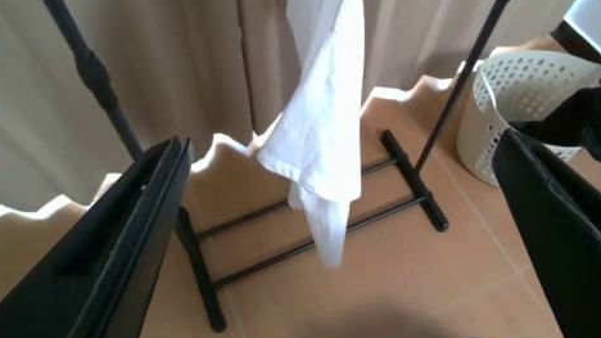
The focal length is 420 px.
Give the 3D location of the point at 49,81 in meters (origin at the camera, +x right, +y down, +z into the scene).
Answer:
(-0.582, -0.203, 0.979)

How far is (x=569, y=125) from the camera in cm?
122.1

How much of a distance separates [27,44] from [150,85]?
285 millimetres

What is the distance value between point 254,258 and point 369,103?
739 millimetres

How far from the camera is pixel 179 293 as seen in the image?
1.261 metres

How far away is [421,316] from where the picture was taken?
4.009ft

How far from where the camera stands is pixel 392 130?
1561 mm

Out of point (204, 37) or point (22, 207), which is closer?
point (204, 37)

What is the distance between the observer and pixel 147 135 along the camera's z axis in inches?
50.28

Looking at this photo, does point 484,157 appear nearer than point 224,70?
No

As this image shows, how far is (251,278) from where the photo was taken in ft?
4.191

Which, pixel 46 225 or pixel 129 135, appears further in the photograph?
pixel 46 225

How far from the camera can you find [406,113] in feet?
5.252

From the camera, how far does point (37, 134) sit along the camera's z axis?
1.089 m

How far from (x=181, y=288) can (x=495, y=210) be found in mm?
1045

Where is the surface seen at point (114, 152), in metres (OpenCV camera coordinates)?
(-0.561, -0.051, 1.278)

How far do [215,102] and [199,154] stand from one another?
0.783 feet

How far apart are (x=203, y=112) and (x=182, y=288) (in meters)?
0.533

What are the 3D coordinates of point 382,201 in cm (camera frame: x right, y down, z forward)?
(27.5, 10.8, 141.2)

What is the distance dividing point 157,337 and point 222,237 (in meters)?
0.340

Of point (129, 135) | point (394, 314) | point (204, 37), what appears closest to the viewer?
point (129, 135)

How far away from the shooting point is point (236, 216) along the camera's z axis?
1380 mm

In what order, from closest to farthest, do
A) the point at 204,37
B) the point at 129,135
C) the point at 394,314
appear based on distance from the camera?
the point at 129,135
the point at 204,37
the point at 394,314
